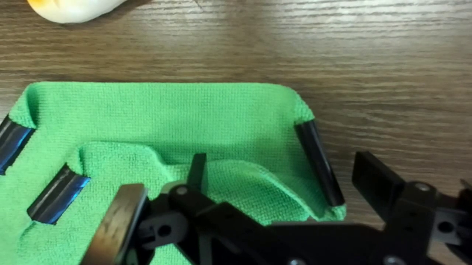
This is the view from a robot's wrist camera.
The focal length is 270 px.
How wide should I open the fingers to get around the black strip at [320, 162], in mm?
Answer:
11 millimeters
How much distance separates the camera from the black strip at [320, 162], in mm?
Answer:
161 millimeters
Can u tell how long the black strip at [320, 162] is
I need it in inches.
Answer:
2.1 inches
